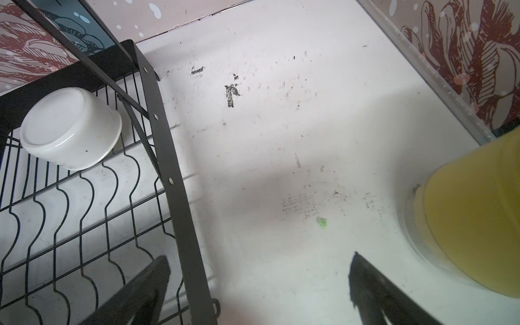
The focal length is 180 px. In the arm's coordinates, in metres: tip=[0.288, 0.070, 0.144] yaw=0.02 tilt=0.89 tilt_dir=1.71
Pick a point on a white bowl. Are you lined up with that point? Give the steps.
White bowl: at (71, 125)
Spot straight below the gripper: (273, 254)
Gap right in the picture ≈ -0.246 m
Gap up in the picture ≈ 0.142 m
Picture right, in the arm's axes = (cos(yaw), sin(yaw)) = (cos(0.02), sin(0.02)) = (1.000, 0.020)
Picture up, in the arm's axes = (-sin(yaw), cos(yaw)) = (-0.020, 1.000)
Move = gap right × picture right + gap up × picture up = -0.246 × (1.000, 0.020) + 0.142 × (-0.020, 1.000) = (-0.249, 0.137) m
New position = tip + move = (0.288, 0.070) + (-0.249, 0.137) = (0.039, 0.207) m
Distance to move = √((-0.249)² + 0.137²) = 0.284 m
Lined up (within 0.02 m)? 0.284 ≥ 0.02, so no
